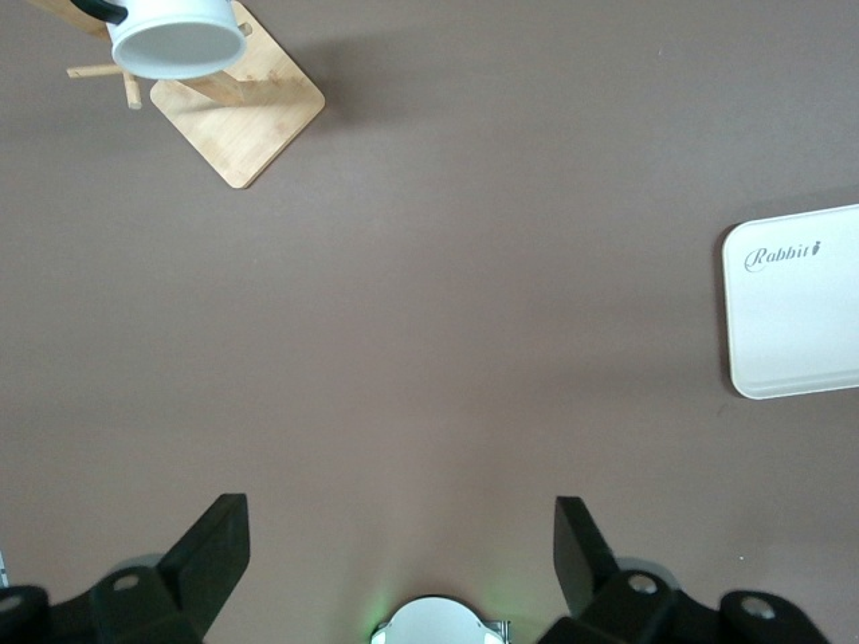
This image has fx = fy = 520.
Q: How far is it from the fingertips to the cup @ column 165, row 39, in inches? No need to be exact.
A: 15 in
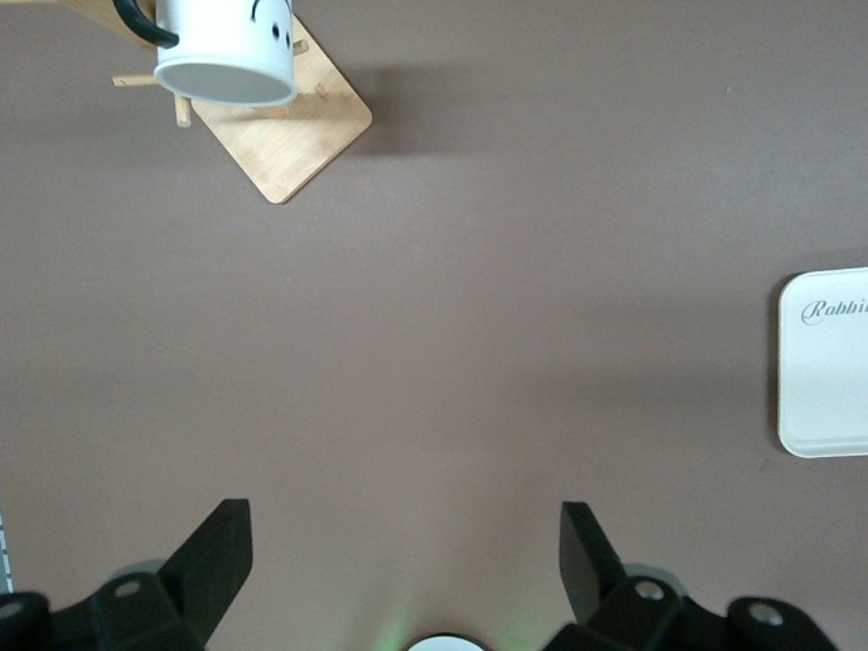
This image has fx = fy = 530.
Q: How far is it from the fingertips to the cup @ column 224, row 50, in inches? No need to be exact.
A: 12 in
